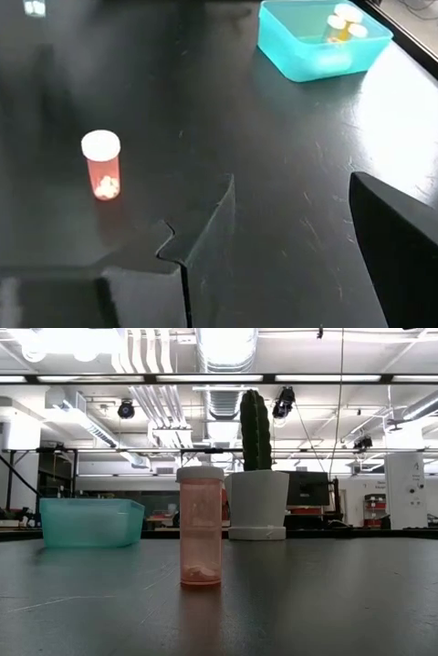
measured fingertip distance to the orange bottle at pixel (101, 164) (cm) = 21
